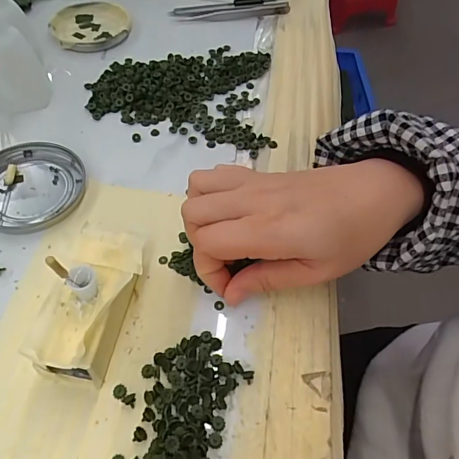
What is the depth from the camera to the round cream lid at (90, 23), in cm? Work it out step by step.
Opposite edges: (50, 31), (131, 22)
Actual span parallel to the image plane: about 8.4 cm
Span in pixels = sqrt((131 - 50)^2 + (31 - 22)^2) = 81 px
Focal length: about 420 px
Distance = focal length * actual span / span in pixels = 420 * 8.4 / 81 = 43.6 cm
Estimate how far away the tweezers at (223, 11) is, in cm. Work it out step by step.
Opposite edges: (170, 15), (290, 6)
Actual span parallel to the image plane: about 13.2 cm
Span in pixels = sqrt((290 - 170)^2 + (15 - 6)^2) = 120 px
Distance = focal length * actual span / span in pixels = 420 * 13.2 / 120 = 46.2 cm
